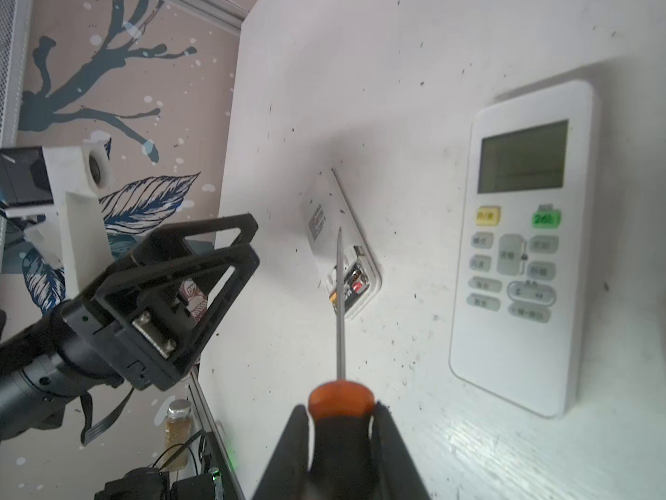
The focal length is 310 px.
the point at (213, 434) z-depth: 54 cm
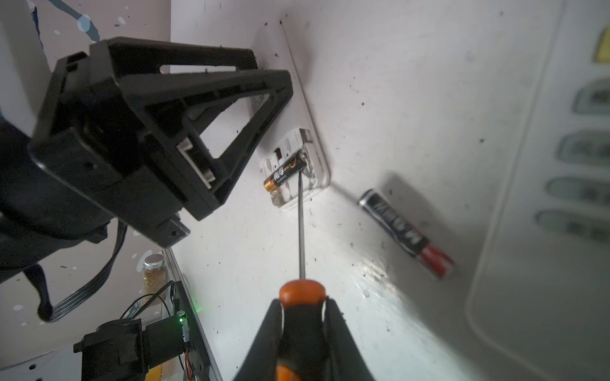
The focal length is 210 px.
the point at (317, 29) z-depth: 13 cm
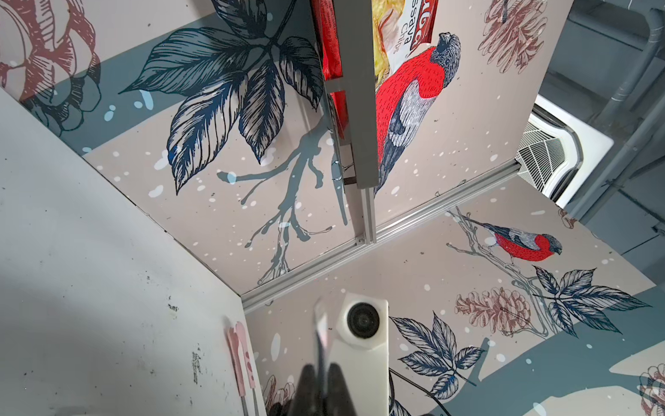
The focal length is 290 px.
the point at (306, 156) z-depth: 61 cm
